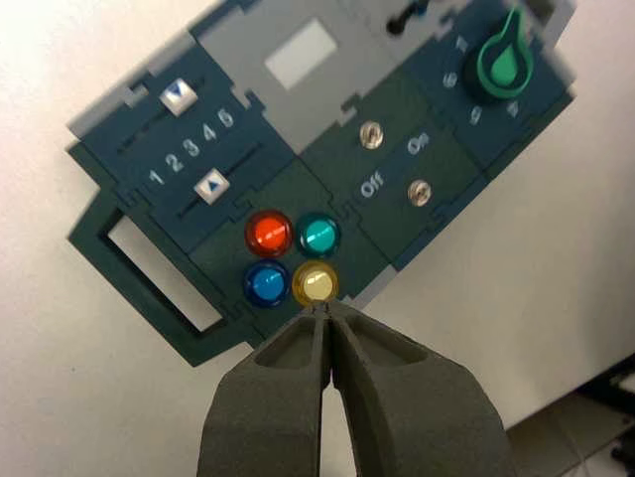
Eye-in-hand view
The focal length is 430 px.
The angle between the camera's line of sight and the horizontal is 78 deg.
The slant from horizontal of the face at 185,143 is 0 deg.
